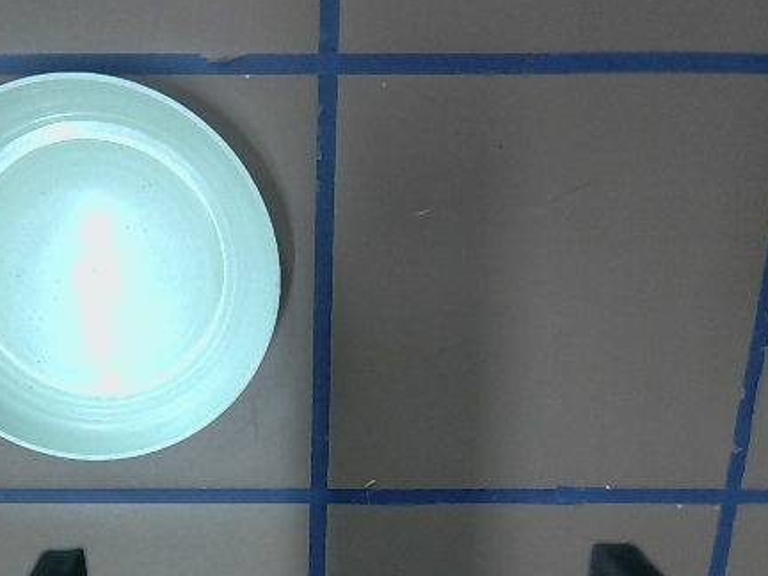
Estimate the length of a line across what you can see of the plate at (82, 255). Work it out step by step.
Physical size ≈ 19.9 cm
Edge pixels: (83, 73), (83, 457)
Apparent size = 457 − 73 = 384 px
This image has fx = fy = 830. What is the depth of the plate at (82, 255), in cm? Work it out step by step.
Distance = focal length × physical size / apparent size = 830 × 19.9 / 384 = 43.0 cm
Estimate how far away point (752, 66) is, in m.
0.41
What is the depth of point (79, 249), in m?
0.44
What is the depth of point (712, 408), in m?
0.47
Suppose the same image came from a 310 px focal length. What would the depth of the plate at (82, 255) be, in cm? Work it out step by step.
Distance = focal length × physical size / apparent size = 310 × 19.9 / 384 = 16.1 cm
